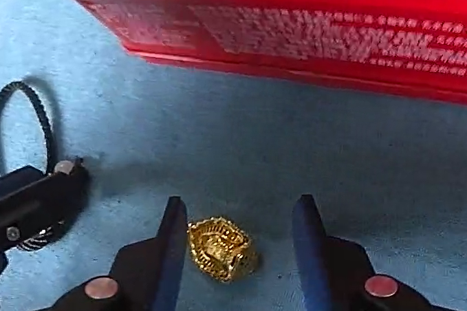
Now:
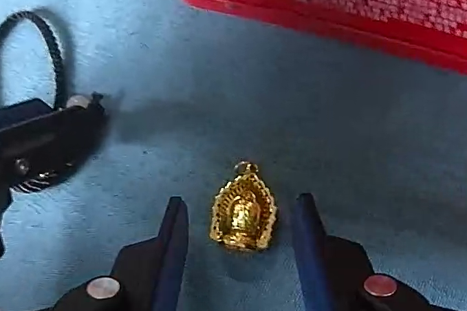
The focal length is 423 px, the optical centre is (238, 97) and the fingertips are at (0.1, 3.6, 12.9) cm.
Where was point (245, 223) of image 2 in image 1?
[221, 256]
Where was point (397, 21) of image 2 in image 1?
[314, 58]
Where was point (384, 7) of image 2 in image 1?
[299, 47]
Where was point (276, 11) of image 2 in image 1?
[211, 62]
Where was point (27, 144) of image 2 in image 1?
[17, 212]
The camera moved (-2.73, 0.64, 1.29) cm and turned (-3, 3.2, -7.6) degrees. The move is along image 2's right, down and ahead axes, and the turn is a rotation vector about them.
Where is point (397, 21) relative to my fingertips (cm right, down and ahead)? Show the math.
In image 1: (314, 58)
Lens distortion: large, but it has little effect on this depth
With the camera's turn undone = (314, 58) rotated by (3, -3.2, 7.6) degrees = (296, 45)
Disparity in x = 296 − 397 = -101 px
Pixels from centre = 296 − 238 = 58 px
Depth = (focal length × move right − pixels from centre × move ahead) / disparity = (423 × (-2.73) − 58 × 1.29) / (-101) = (-1154.79 − 74.82) / (-101) = -1229.61 / (-101) = 12.2 cm
Right of the camera ≈ 4.8 cm
Down from the camera ≈ -2.3 cm
Offset = (right, down, depth) − fingertips = (4.8, -2.3, 12.2) − (0.1, 3.6, 12.9) = (4.7, -5.9, -0.7) cm
Between the fingers? no
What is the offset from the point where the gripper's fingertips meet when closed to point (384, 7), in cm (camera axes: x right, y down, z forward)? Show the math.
In image 1: (299, 47)
Lens distortion: too large to triangulate
Estimated depth ≈ 11.2 cm
Right of the camera ≈ 4.1 cm
Down from the camera ≈ -2.6 cm
Offset = (right, down, depth) − fingertips = (4.1, -2.6, 11.2) − (0.1, 3.6, 12.9) = (4.0, -6.2, -1.7) cm
Between the fingers? no
